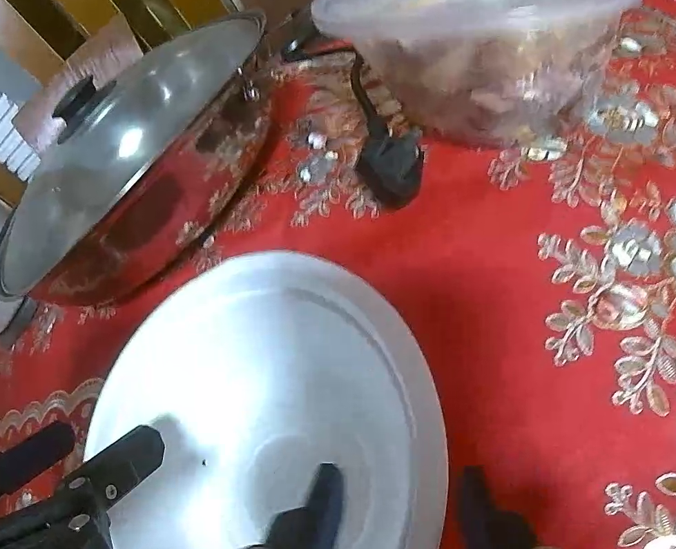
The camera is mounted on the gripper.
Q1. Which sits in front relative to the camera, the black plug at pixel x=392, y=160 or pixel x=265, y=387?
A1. Pixel x=265, y=387

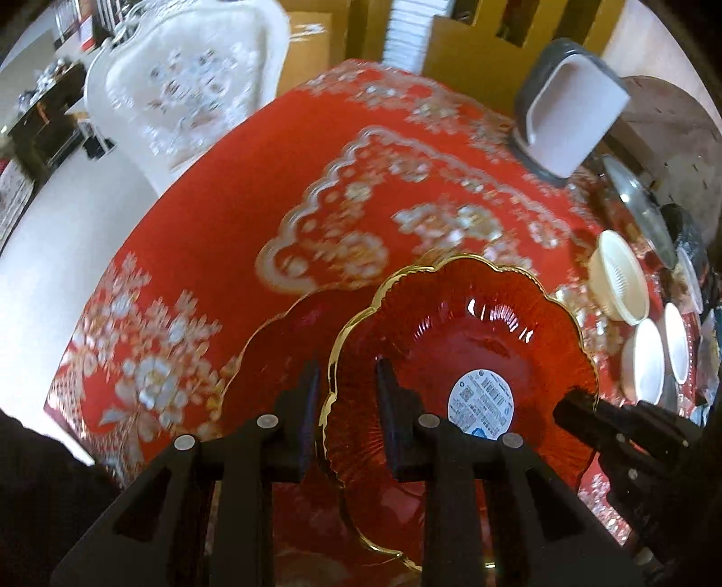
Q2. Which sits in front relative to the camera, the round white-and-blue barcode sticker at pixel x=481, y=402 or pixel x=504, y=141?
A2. The round white-and-blue barcode sticker at pixel x=481, y=402

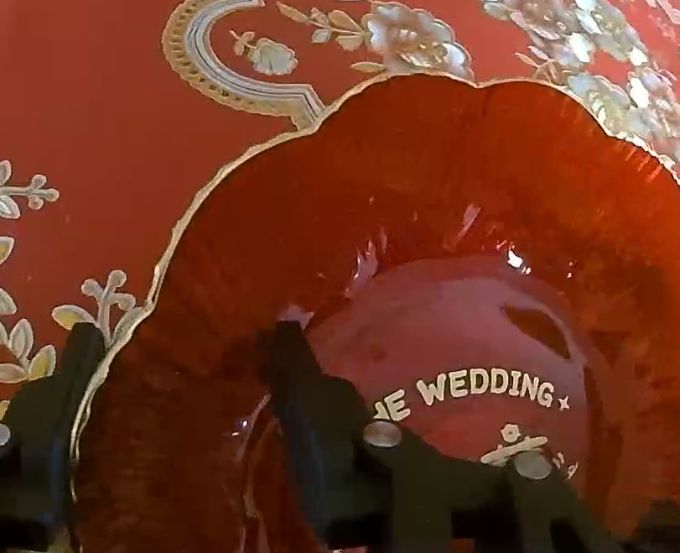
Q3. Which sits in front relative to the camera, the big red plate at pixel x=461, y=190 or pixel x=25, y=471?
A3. Pixel x=25, y=471

